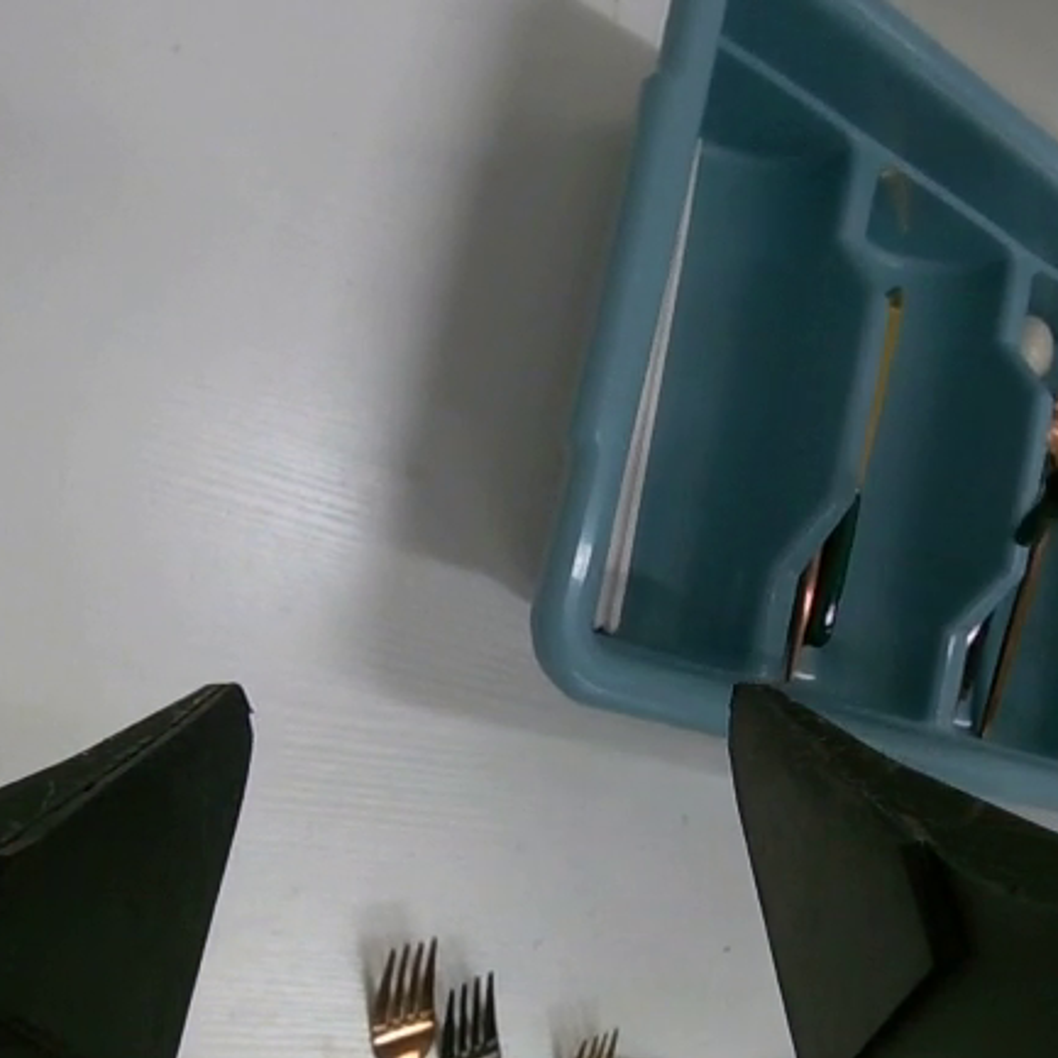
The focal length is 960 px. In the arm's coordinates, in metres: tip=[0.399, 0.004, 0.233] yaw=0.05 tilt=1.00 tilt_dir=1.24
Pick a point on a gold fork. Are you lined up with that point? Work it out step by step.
Gold fork: pixel (406, 988)
Where the gripper would land if lowered straight down: (200, 652)
Gap right in the image ≈ 0.079 m
Gap up in the image ≈ -0.137 m
Image right, in the arm's axes = (cos(yaw), sin(yaw)) = (cos(0.05), sin(0.05)) = (0.999, 0.050)
Image up, in the arm's axes = (-sin(yaw), cos(yaw)) = (-0.050, 0.999)
Move = gap right × image right + gap up × image up = 0.079 × (0.999, 0.050) + (-0.137) × (-0.050, 0.999) = (0.086, -0.133) m
Goal = tip + move = (0.399, 0.004) + (0.086, -0.133) = (0.485, -0.129) m
Length of the move = √(0.086² + (-0.133)²) = 0.158 m
Lined up (within 0.02 m)? 0.158 ≥ 0.02, so no
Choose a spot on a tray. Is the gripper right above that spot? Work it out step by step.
Tray: pixel (824, 164)
Where the gripper would land if lowered straight down: (200, 652)
Gap right in the image ≈ 0.267 m
Gap up in the image ≈ 0.215 m
Image right, in the arm's axes = (cos(yaw), sin(yaw)) = (cos(0.05), sin(0.05)) = (0.999, 0.050)
Image up, in the arm's axes = (-sin(yaw), cos(yaw)) = (-0.050, 0.999)
Move = gap right × image right + gap up × image up = 0.267 × (0.999, 0.050) + 0.215 × (-0.050, 0.999) = (0.256, 0.228) m
Goal = tip + move = (0.399, 0.004) + (0.256, 0.228) = (0.655, 0.232) m
Length of the move = √(0.256² + 0.228²) = 0.343 m
Lined up (within 0.02 m)? 0.343 ≥ 0.02, so no
